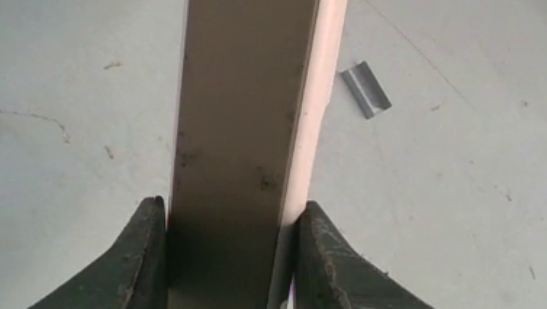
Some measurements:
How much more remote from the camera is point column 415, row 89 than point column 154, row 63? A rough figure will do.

59 millimetres

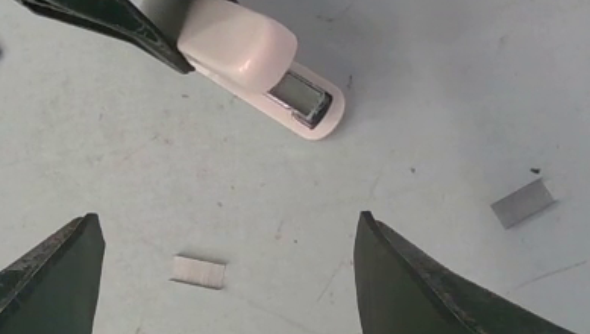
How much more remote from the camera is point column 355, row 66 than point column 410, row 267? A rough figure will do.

221 millimetres

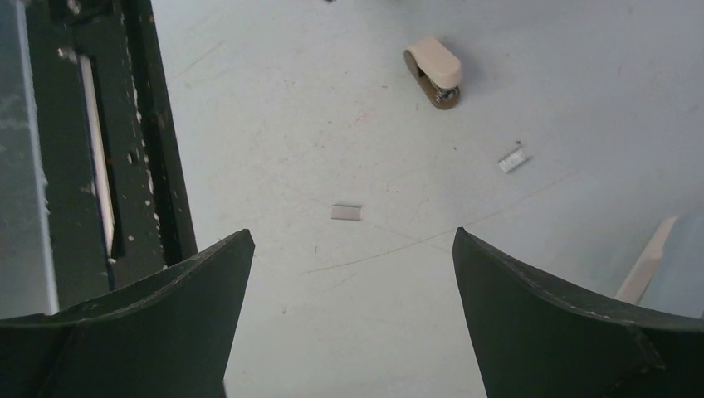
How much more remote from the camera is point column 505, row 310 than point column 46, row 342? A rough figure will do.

49 millimetres

